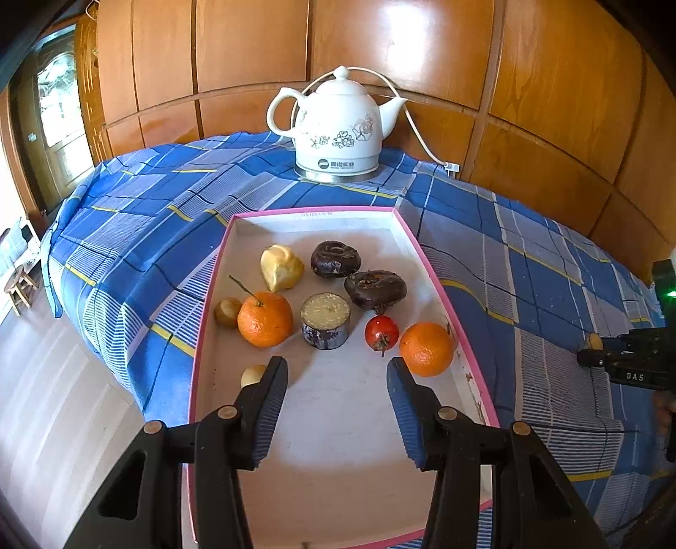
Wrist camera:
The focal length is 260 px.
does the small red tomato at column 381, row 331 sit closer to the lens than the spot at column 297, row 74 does yes
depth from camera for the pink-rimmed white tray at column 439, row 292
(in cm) 20.3 cm.
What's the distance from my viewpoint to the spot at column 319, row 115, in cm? Roughly 32.3 cm from the viewpoint.
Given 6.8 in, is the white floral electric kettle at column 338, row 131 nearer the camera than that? no
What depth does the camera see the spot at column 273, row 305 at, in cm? It's about 17.8 cm away.
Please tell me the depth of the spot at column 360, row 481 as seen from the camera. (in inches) 5.1 in.
